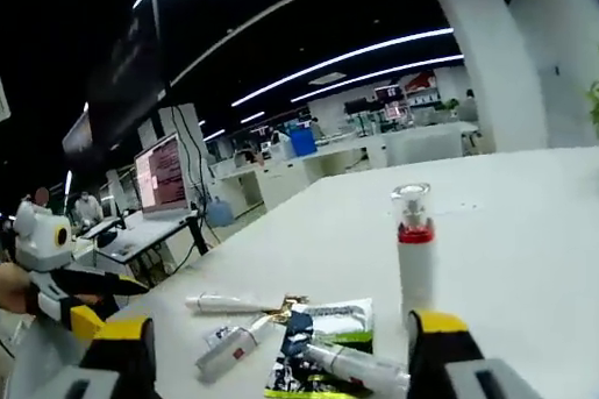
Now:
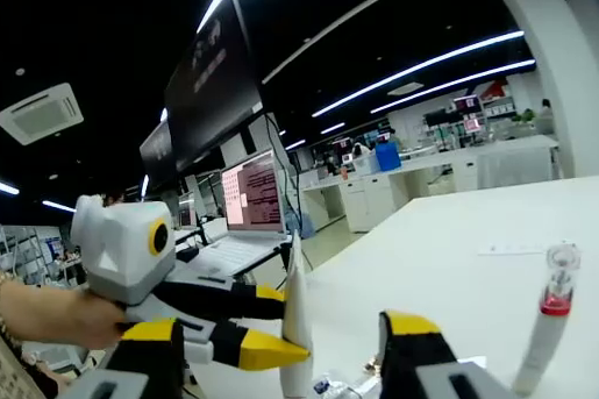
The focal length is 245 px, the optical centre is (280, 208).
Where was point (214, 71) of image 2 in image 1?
[130, 64]
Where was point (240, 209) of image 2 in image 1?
[151, 192]
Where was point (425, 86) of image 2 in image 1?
[347, 76]
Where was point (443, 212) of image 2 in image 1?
[346, 187]
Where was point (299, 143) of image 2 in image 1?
[219, 133]
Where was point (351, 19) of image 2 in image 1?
[277, 11]
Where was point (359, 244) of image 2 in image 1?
[264, 219]
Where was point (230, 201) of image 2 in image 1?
[144, 185]
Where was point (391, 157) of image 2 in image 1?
[307, 143]
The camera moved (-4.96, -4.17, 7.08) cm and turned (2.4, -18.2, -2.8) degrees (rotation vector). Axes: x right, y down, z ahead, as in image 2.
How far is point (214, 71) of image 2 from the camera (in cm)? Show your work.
Same point in image 1: (130, 64)
Lens distortion: too large to triangulate
Depth by eye ≈ 52.4 cm
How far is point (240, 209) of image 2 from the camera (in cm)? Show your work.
Same point in image 1: (151, 192)
Lens distortion: too large to triangulate
Depth by eye ≈ 78.4 cm
